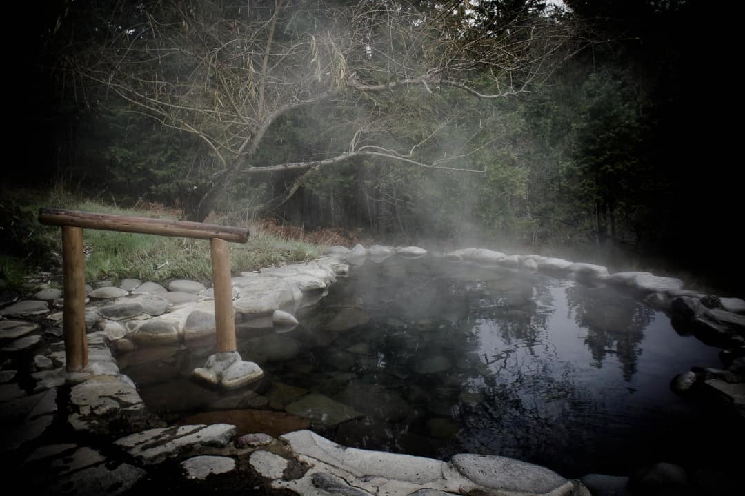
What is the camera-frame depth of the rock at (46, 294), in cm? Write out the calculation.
Edge pixels: (34, 295), (62, 293)
Real size across the line of sight ≈ 29.7 cm
Size in pixels = √((62 − 34)² + (295 − 293)²) = 28 px
Focal length ≈ 320 px
Distance from the camera = focal length × real size / size in pixels = 320 × 29.7 / 28 = 339.4 cm
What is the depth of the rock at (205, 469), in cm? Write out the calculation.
Edge pixels: (184, 471), (235, 460)
Real size across the line of sight ≈ 23.4 cm
Size in pixels = √((235 − 184)² + (471 − 460)²) = 52 px
Distance from the camera = focal length × real size / size in pixels = 320 × 23.4 / 52 = 144.0 cm
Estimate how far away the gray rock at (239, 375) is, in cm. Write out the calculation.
Edge pixels: (220, 384), (261, 368)
Real size across the line of sight ≈ 36.2 cm
Size in pixels = √((261 − 220)² + (384 − 368)²) = 44 px
Distance from the camera = focal length × real size / size in pixels = 320 × 36.2 / 44 = 263.3 cm
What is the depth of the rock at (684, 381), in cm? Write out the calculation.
Edge pixels: (671, 388), (697, 375)
Real size across the line of sight ≈ 23.4 cm
Size in pixels = √((697 − 671)² + (388 − 375)²) = 29 px
Distance from the camera = focal length × real size / size in pixels = 320 × 23.4 / 29 = 258.2 cm
